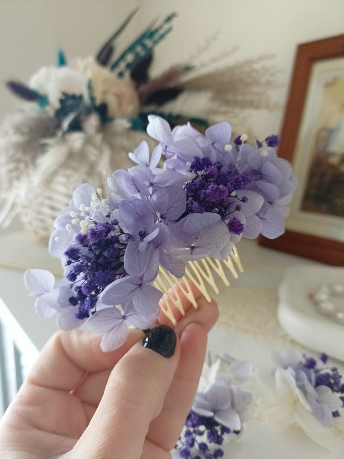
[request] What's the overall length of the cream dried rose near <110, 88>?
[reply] 0.064 meters
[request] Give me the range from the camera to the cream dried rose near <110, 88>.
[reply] 0.258 meters
